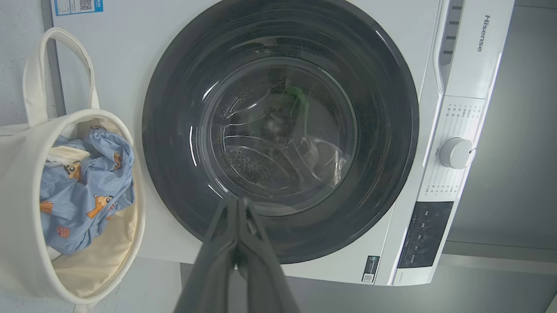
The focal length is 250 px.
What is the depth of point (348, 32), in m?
0.387
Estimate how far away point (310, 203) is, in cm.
50.6
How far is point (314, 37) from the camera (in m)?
0.404
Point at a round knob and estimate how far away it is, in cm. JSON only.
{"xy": [457, 151], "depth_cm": 45.1}
